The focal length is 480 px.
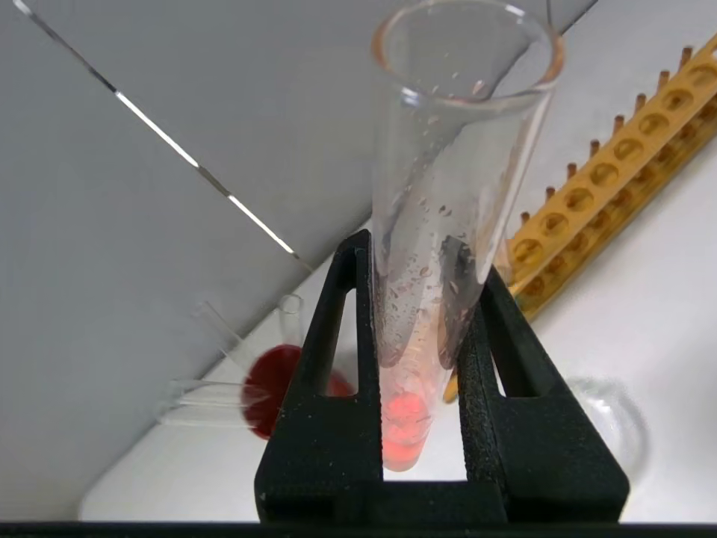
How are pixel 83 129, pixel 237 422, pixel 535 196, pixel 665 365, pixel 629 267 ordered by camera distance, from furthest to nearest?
pixel 237 422 → pixel 535 196 → pixel 629 267 → pixel 665 365 → pixel 83 129

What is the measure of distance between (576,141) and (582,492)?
1.680 feet

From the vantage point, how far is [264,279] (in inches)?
21.22

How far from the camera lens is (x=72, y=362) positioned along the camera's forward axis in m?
0.450

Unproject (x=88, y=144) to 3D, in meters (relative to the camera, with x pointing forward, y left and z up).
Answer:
(0.348, 0.194, 0.090)

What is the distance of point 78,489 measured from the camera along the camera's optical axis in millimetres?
553

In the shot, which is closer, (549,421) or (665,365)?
(549,421)

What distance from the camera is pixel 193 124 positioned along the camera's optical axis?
38.5cm

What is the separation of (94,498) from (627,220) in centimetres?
65.6

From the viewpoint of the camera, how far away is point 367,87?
0.461 m

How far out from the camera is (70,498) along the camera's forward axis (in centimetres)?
55.4

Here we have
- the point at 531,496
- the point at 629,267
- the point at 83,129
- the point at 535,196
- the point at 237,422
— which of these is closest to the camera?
the point at 531,496

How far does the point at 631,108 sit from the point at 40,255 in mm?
569

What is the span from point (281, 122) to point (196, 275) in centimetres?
17.1

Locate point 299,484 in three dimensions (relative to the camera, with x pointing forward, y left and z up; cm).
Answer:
(6.7, 0.8, -3.0)

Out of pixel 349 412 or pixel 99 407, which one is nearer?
pixel 349 412

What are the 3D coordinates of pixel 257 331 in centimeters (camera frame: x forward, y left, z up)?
(56.2, 11.7, -7.2)

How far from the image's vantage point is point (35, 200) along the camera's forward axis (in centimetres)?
34.9

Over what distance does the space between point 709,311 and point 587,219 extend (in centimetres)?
13.4

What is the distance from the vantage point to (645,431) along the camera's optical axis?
375 mm

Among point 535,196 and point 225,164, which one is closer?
point 225,164

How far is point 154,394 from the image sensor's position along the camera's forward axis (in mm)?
541

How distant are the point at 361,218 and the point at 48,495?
1.514 ft
